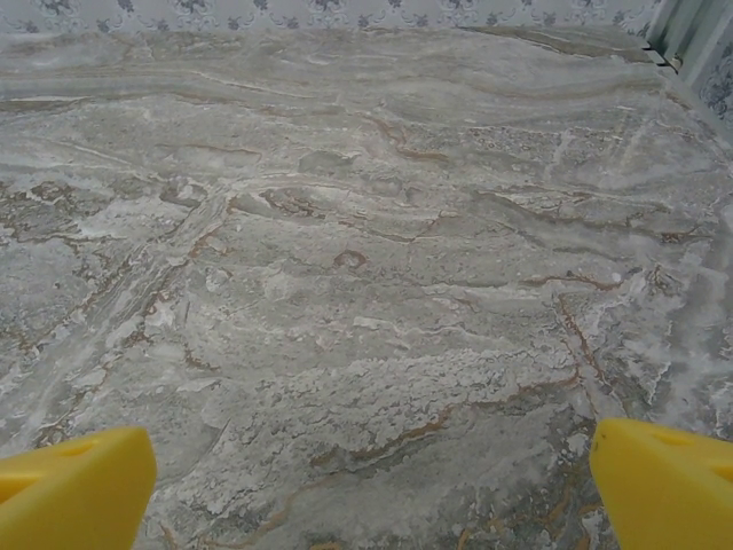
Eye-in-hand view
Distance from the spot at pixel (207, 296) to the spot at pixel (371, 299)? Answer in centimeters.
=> 7.4 cm
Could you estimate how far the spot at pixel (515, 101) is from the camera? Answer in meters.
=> 0.304 m
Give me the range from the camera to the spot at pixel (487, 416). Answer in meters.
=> 0.165 m
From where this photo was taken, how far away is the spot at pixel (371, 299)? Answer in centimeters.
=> 19.9 cm
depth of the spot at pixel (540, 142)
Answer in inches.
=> 10.8 in
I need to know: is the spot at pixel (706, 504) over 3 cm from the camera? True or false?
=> true
